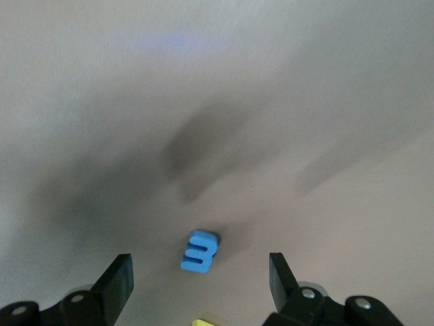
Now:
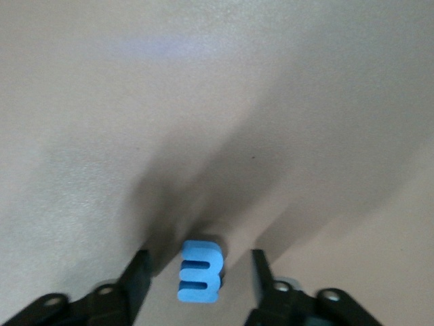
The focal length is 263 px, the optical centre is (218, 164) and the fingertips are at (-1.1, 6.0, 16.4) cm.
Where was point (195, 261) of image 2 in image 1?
[197, 245]
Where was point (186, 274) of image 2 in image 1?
[189, 252]
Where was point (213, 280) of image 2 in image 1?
[207, 258]
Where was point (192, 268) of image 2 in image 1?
[193, 249]
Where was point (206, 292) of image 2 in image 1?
[201, 265]
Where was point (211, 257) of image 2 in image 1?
[209, 244]
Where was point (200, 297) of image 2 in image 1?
[196, 268]
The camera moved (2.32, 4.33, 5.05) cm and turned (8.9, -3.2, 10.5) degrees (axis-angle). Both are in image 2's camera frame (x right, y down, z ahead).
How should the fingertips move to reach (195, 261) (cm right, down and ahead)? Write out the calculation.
Same point in image 1: (197, 245)
Lens distortion: small
With the camera's turn undone = (197, 245) rotated by (-8.9, 3.2, -10.5) degrees = (231, 293)
Shift in x = 231 - 195 = 36 px
Pixels from centre = 231 - 218 = 13 px
Depth = (focal length × move right - pixels from centre × move ahead) / shift = (263 × 2.32 - 13 × 5.05) / 36 = (610.16 - 65.65) / 36 = 544.51 / 36 = 15.1 cm
Right of the camera = (x - centre x) × depth / focal length = (195 - 218) × 15.1 / 263 = -1.3 cm
Down from the camera = (y - centre y) × depth / focal length = (261 - 164) × 15.1 / 263 = 5.6 cm
Offset = (right, down, depth) - fingertips = (-1.3, 5.6, 15.1) - (-1.1, 6.0, 16.4) = (-0.2, -0.4, -1.3) cm
Between the fingers? yes
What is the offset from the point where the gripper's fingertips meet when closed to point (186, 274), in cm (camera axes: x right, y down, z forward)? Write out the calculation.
Same point in image 1: (189, 252)
Lens distortion: small
With the camera's turn undone = (189, 252) rotated by (-8.9, 3.2, -10.5) degrees = (224, 303)
Shift in x = 224 - 186 = 38 px
Pixels from centre = 224 - 218 = 6 px
Depth = (focal length × move right - pixels from centre × move ahead) / shift = (263 × 2.32 - 6 × 5.05) / 38 = (610.16 - 30.3) / 38 = 579.86 / 38 = 15.3 cm
Right of the camera = (x - centre x) × depth / focal length = (186 - 218) × 15.3 / 263 = -1.9 cm
Down from the camera = (y - centre y) × depth / focal length = (274 - 164) × 15.3 / 263 = 6.4 cm
Offset = (right, down, depth) - fingertips = (-1.9, 6.4, 15.3) - (-1.1, 6.0, 16.4) = (-0.8, 0.4, -1.1) cm
Between the fingers? yes
